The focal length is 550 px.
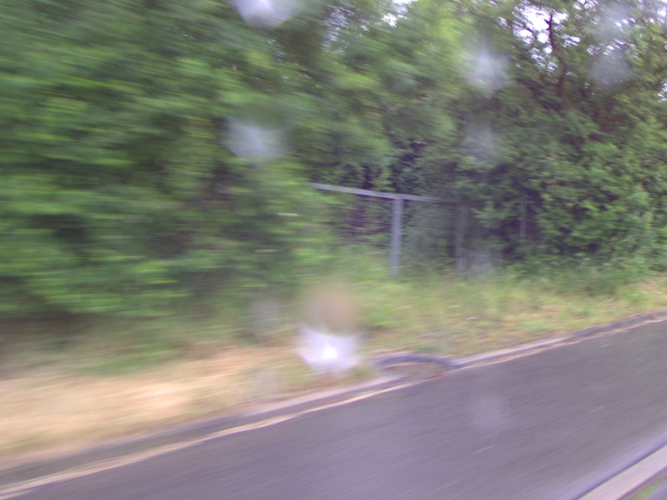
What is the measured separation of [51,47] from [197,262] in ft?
6.56

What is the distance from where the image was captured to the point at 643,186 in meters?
9.87

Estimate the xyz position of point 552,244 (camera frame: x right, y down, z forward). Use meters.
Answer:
(4.54, -0.10, 10.88)

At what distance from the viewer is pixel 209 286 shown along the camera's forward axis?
5640 mm

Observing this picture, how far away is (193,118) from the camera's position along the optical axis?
237 inches

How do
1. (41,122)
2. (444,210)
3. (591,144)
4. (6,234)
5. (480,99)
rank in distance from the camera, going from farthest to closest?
1. (444,210)
2. (480,99)
3. (591,144)
4. (6,234)
5. (41,122)

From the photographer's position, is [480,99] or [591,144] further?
[480,99]

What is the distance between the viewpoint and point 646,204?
32.8 ft

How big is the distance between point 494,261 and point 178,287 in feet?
26.0

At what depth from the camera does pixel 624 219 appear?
984 cm

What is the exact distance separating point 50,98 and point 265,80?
2.07 meters

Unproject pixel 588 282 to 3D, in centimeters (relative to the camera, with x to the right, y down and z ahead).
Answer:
(457, 57, 941)

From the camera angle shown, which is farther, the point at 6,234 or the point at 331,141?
the point at 331,141

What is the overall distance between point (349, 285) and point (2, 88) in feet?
15.4

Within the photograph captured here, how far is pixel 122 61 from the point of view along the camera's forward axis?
503 cm

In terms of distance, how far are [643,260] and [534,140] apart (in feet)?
11.7

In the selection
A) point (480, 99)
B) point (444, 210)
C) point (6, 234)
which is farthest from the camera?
point (444, 210)

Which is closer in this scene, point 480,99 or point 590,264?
point 590,264

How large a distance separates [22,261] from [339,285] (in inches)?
142

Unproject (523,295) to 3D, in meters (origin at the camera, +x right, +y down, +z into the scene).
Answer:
(3.12, 0.72, 8.74)

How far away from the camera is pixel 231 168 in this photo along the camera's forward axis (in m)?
6.35

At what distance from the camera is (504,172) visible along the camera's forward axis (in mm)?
11749

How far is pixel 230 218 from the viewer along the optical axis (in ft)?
19.2
